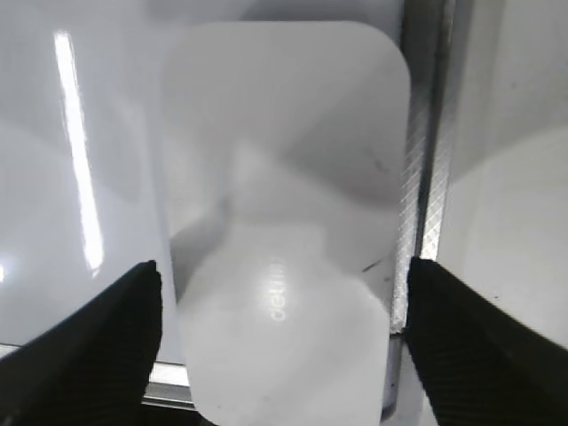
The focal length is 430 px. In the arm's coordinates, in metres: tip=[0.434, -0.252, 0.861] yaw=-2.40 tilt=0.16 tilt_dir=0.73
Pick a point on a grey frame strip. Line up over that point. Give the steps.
Grey frame strip: at (414, 186)
Going straight down, the gripper lands at: (281, 287)
Offset right in the picture ≈ 0.037 m
Offset up in the picture ≈ 0.021 m
Picture right, in the arm's axes = (cos(yaw), sin(yaw)) = (cos(-2.40), sin(-2.40)) = (-0.737, -0.675)
Picture up, in the arm's axes = (-sin(yaw), cos(yaw)) = (0.675, -0.737)
Move = offset right × picture right + offset up × picture up = 0.037 × (-0.737, -0.675) + 0.021 × (0.675, -0.737) = (-0.013, -0.040) m
Target = tip + move = (0.434, -0.252) + (-0.013, -0.040) = (0.421, -0.292) m
Distance to move = √((-0.013)² + (-0.040)²) = 0.042 m
Lined up before the move (within 0.02 m)? 0.042 ≥ 0.02, so no
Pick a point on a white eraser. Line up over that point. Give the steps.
White eraser: at (284, 223)
Going straight down, the gripper lands at: (281, 287)
Offset right in the picture ≈ 0.001 m
Offset up in the picture ≈ 0.022 m
Picture right, in the arm's axes = (cos(yaw), sin(yaw)) = (cos(-2.40), sin(-2.40)) = (-0.737, -0.675)
Picture up, in the arm's axes = (-sin(yaw), cos(yaw)) = (0.675, -0.737)
Move = offset right × picture right + offset up × picture up = 0.001 × (-0.737, -0.675) + 0.022 × (0.675, -0.737) = (0.014, -0.017) m
Target = tip + move = (0.434, -0.252) + (0.014, -0.017) = (0.448, -0.269) m
Distance to move = √(0.014² + (-0.017)²) = 0.022 m
Lined up before the move (within 0.02 m)? 0.022 ≥ 0.02, so no
